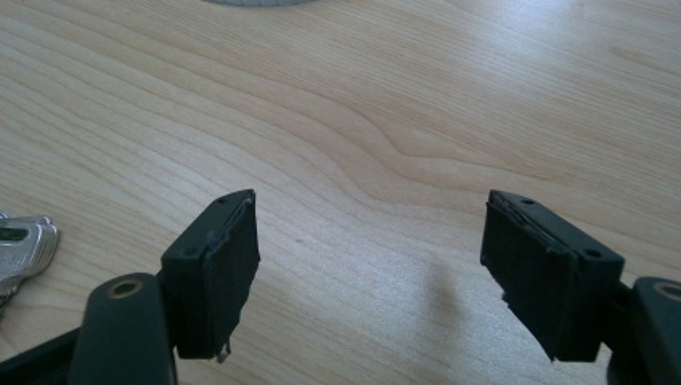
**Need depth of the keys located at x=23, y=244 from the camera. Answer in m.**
0.121

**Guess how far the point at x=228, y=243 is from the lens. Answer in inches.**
3.0

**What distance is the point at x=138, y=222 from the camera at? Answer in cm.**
13.5

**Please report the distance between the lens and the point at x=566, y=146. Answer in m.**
0.150

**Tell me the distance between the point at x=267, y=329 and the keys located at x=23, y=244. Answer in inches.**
3.6

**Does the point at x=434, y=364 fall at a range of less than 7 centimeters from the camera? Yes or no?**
No

